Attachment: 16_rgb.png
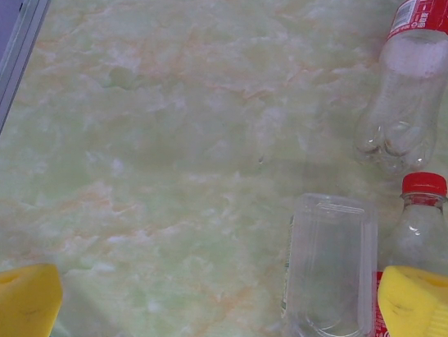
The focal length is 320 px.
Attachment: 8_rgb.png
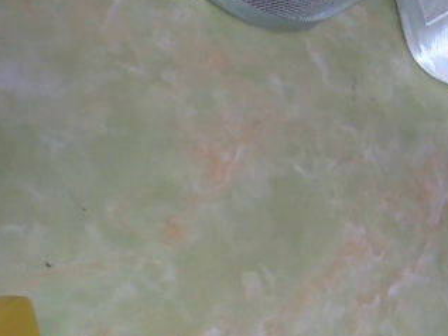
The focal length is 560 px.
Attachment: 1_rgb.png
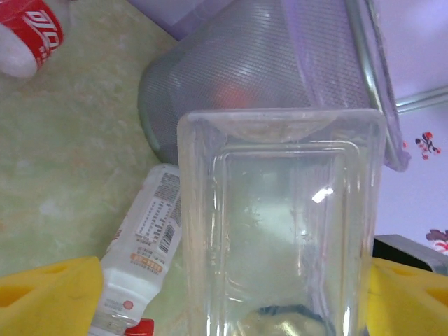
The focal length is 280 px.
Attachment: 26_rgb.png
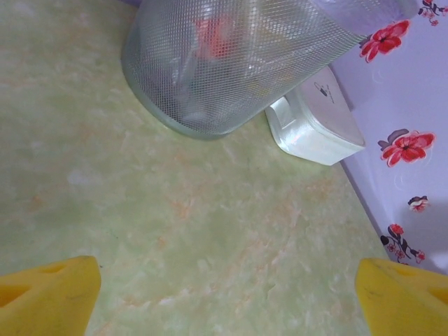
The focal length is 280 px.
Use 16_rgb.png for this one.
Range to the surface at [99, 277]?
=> Roughly 10.8 inches.
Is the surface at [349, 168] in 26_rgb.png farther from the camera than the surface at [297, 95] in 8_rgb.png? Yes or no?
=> Yes.
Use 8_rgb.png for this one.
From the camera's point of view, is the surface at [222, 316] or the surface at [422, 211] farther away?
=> The surface at [422, 211].
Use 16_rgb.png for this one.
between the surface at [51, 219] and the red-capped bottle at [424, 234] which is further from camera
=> The surface at [51, 219].
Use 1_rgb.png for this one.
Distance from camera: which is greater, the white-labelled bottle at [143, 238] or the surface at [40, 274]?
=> The white-labelled bottle at [143, 238].
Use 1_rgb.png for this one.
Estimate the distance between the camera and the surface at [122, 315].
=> Roughly 9.7 inches.
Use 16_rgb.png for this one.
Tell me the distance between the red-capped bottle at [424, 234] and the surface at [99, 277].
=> Roughly 10.2 inches.
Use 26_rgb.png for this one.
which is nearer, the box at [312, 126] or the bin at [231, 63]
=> The bin.
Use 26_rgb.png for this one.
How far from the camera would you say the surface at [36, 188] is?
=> Roughly 9.5 inches.
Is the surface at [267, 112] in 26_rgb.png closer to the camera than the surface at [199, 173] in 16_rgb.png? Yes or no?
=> No.
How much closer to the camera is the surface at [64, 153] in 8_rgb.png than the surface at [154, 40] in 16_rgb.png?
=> 3.3 inches.
